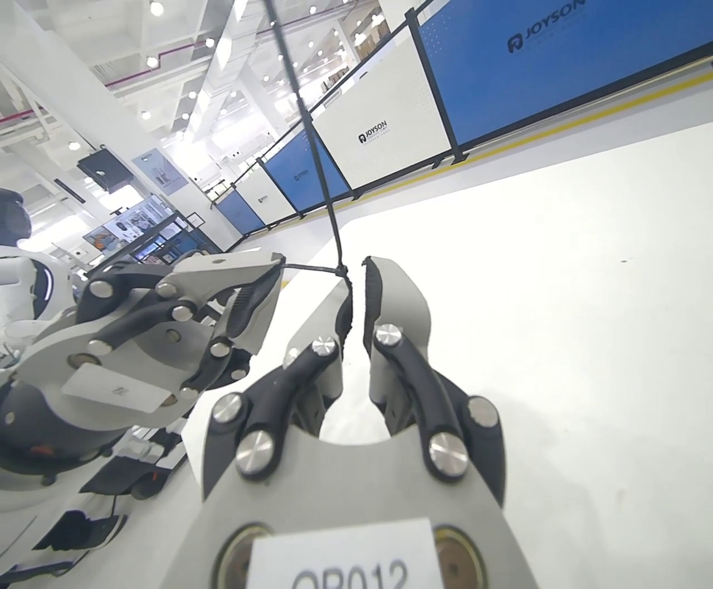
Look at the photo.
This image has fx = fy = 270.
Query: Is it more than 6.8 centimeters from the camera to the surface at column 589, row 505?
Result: yes
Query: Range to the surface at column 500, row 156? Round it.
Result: I'd say 182 centimeters.
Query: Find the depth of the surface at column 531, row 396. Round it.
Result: It's about 18 centimeters away.
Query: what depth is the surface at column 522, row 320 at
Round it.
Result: Somewhere near 23 centimeters.
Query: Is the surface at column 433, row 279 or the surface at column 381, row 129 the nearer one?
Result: That's the surface at column 433, row 279.
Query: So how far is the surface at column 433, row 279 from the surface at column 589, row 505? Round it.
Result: 24 centimeters or so.
